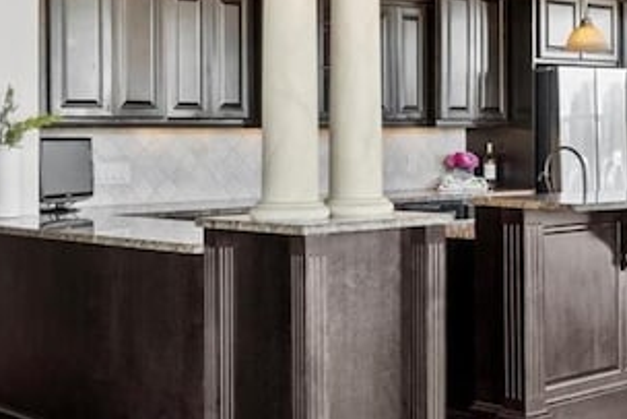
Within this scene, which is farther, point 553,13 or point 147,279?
point 553,13

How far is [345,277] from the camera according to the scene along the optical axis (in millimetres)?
3856

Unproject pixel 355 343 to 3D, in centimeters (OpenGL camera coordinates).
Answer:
(14, -44, -391)

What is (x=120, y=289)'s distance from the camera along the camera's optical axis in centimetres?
449

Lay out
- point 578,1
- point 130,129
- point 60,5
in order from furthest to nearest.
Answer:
point 578,1 > point 130,129 > point 60,5

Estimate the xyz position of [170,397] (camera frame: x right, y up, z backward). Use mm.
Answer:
(-498, -657, -4263)

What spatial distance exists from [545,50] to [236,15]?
7.65 ft

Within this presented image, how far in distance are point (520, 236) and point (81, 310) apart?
1786 millimetres

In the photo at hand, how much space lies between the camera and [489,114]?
7.95 m

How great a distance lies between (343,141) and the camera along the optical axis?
406 centimetres

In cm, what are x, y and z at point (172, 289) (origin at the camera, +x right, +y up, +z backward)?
(-49, -28, -422)

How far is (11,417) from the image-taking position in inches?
202

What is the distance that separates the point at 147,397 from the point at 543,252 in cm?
172

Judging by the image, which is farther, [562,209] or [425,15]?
[425,15]

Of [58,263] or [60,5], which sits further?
[60,5]

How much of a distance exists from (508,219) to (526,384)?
27.0 inches

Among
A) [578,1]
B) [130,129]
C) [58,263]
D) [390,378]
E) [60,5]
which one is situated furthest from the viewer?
[578,1]

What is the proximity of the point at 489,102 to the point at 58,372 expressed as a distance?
13.2 ft

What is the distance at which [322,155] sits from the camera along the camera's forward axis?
302 inches

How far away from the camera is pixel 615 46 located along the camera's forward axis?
8.28 m

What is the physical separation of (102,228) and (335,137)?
4.10ft

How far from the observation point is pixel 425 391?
403 centimetres

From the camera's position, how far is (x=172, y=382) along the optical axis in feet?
13.9
